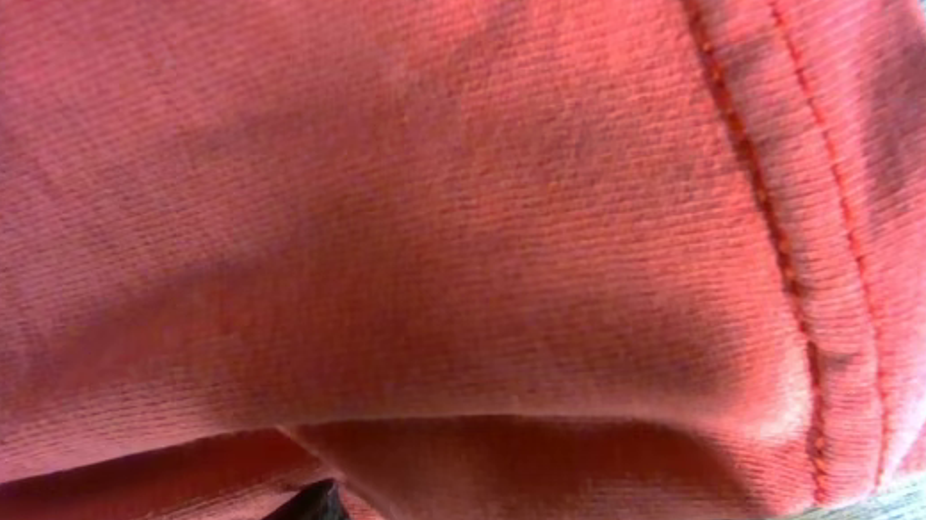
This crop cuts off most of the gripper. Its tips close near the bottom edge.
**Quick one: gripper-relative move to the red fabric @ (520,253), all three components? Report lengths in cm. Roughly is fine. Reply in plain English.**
Approximately 0 cm to the right, 5 cm up and 1 cm back.

